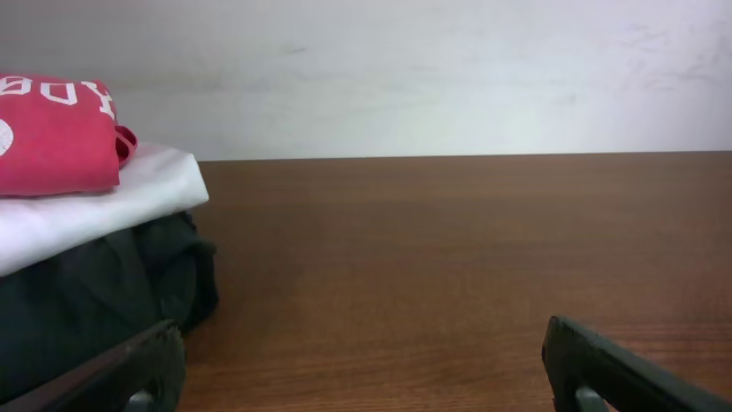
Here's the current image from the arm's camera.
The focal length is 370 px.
Operator: to reach the cloth at 49,223 do the jaws go right? Format: JSON
Robot: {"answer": false}
Operator: Would the cloth at 49,223 remain out ahead of the end effector after it moves 250 mm forward? Format: JSON
Robot: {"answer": false}
